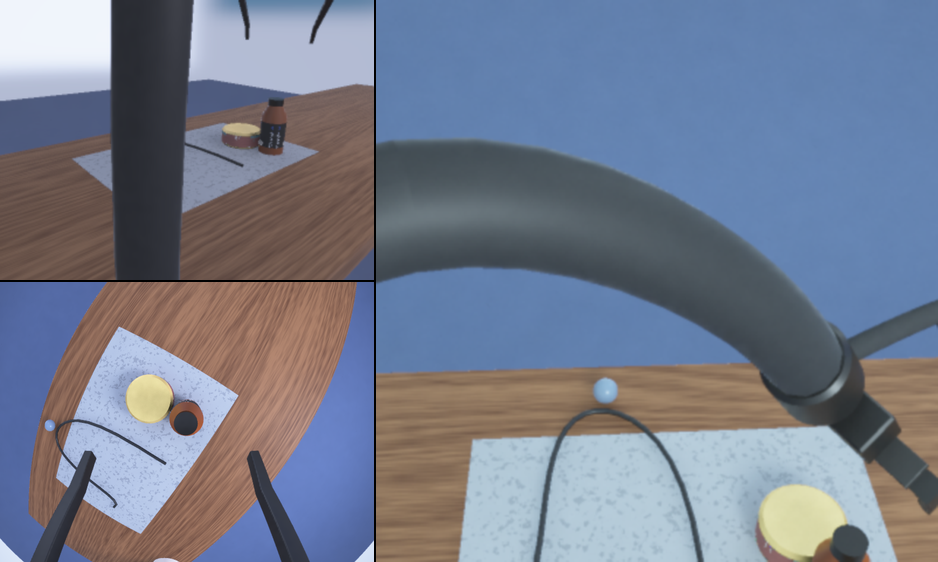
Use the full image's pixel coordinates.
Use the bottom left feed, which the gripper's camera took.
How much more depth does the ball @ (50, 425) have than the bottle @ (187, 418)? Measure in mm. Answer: About 99 mm
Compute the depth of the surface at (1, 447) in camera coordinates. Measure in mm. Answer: About 1145 mm
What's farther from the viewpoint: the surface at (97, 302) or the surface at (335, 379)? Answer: The surface at (335, 379)
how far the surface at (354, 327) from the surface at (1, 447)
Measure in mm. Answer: About 3703 mm
